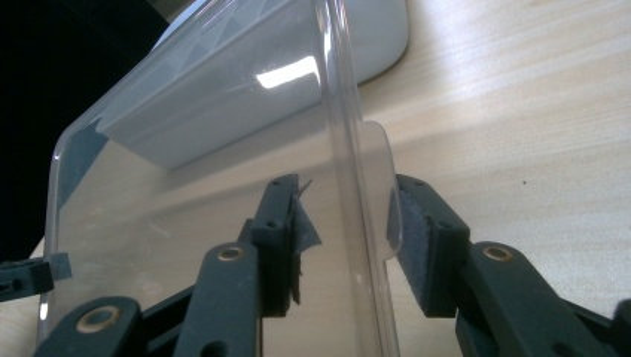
[INFO] the point at (284, 250)–the tray @ (298, 73) distance: 6 inches
[INFO] measured depth of the tray @ (298, 73): 8 inches
[INFO] measured depth of the point at (460, 112): 7 inches
[INFO] the point at (460, 112) to the point at (420, 240) dist: 5 inches
[INFO] the point at (177, 43) or the point at (529, 119) nearer camera: the point at (529, 119)
[INFO] range the point at (220, 272) to the point at (177, 43): 9 inches
[INFO] Distance (the point at (55, 72), the point at (529, 119)): 63 inches
[INFO] the point at (420, 240) z-depth: 3 inches
